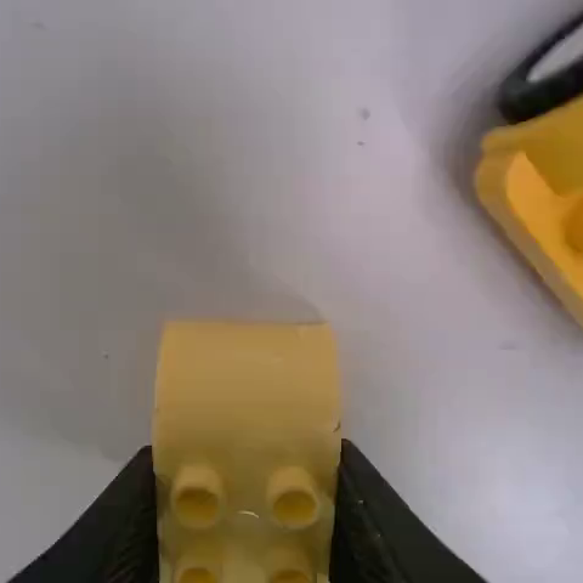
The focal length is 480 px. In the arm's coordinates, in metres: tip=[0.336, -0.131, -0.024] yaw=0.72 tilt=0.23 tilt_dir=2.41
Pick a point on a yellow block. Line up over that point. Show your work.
Yellow block: at (247, 394)
Spot straight below the gripper: (247, 468)
Error right in the picture ~ 0.001 m
Error up in the picture ~ 0.023 m
Picture right, in the arm's axes = (cos(yaw), sin(yaw)) = (cos(0.72), sin(0.72)) = (0.752, 0.659)
Picture up, in the arm's axes = (-sin(yaw), cos(yaw)) = (-0.659, 0.752)
Move = error right * picture right + error up * picture up = 0.001 * (0.752, 0.659) + 0.023 * (-0.659, 0.752) = (-0.014, 0.018) m
Goal = tip + move = (0.336, -0.131) + (-0.014, 0.018) = (0.322, -0.113) m
Distance to move = sqrt((-0.014)**2 + 0.018**2) = 0.023 m
Already lined up (within 0.02 m)? 0.023 >= 0.02, so no
